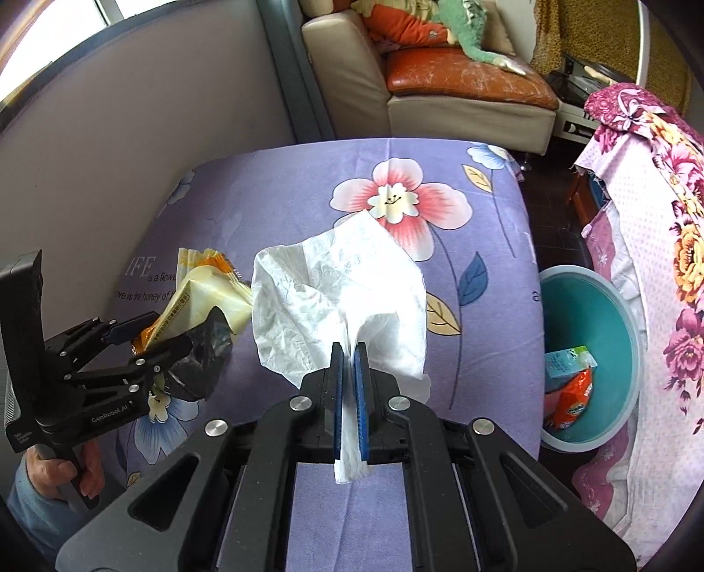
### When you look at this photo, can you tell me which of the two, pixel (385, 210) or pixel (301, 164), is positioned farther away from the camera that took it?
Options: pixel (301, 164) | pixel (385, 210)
pixel (301, 164)

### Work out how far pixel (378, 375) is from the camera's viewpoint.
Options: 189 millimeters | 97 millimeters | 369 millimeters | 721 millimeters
97 millimeters

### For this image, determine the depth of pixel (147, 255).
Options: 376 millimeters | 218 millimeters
376 millimeters

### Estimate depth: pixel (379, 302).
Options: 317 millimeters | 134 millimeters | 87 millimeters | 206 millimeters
134 millimeters

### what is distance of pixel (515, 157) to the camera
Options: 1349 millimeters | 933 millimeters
933 millimeters

